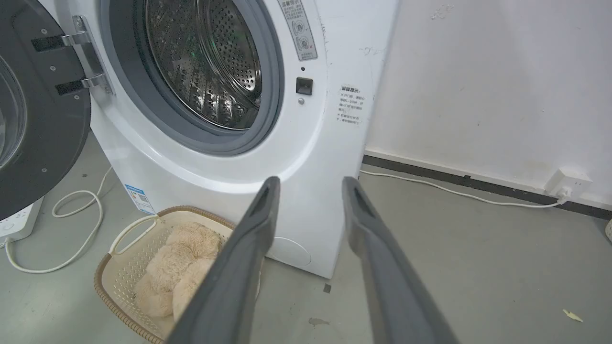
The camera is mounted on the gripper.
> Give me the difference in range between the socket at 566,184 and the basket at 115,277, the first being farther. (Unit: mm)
259 millimetres
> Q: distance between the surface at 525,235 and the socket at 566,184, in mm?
229 millimetres
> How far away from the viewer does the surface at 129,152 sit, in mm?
530 millimetres
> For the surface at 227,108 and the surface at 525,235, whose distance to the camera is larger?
The surface at 525,235
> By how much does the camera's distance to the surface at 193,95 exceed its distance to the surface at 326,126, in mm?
196 millimetres
